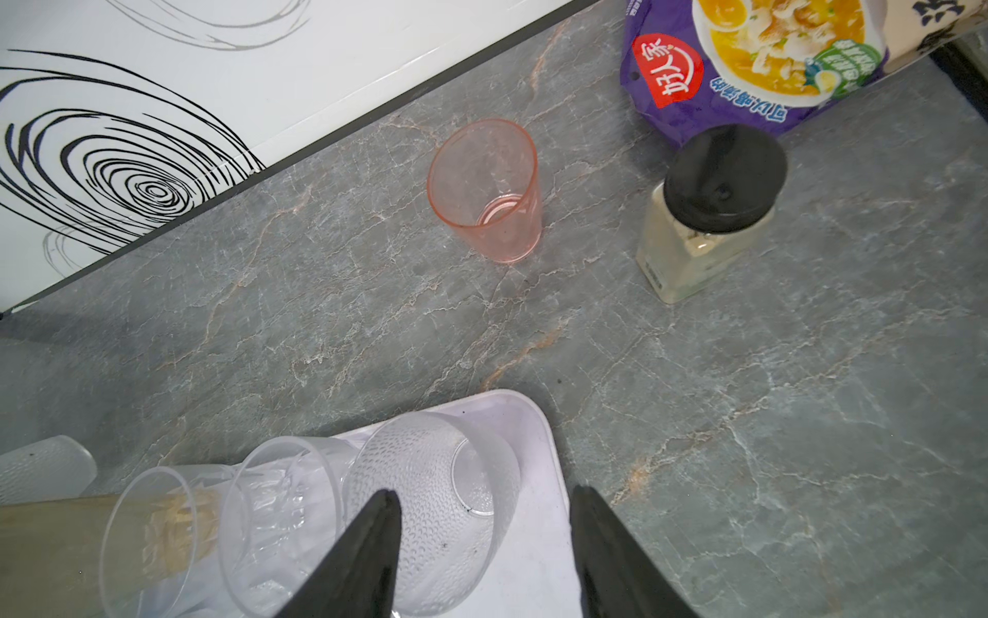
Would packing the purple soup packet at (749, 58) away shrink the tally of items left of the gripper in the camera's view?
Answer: no
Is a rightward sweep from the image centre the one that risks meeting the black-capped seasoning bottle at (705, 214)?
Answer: yes
